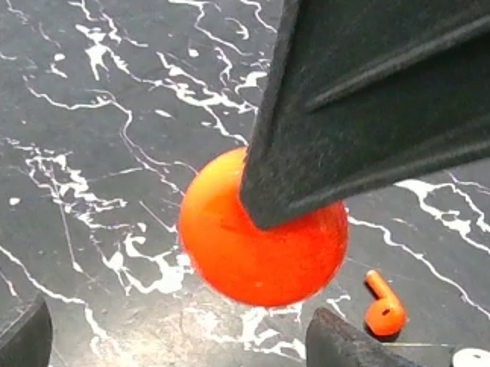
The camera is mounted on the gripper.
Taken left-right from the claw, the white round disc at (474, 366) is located 12.1 cm to the right.
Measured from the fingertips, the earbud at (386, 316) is 14.0 cm away.
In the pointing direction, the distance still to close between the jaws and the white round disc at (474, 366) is 3.8 cm.
